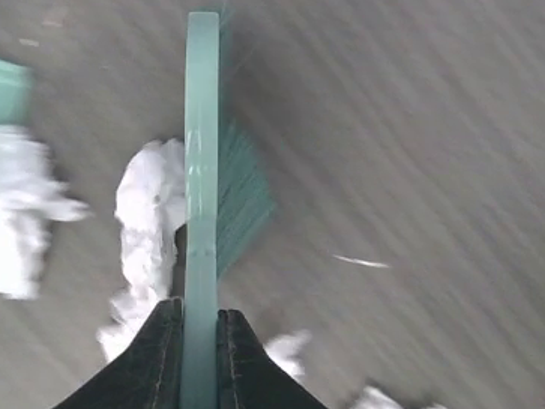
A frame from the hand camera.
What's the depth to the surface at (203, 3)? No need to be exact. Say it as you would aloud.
Twenty-eight centimetres.
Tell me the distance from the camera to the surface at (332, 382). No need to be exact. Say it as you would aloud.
Twenty-nine centimetres.
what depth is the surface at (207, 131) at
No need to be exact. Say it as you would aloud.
Sixteen centimetres.
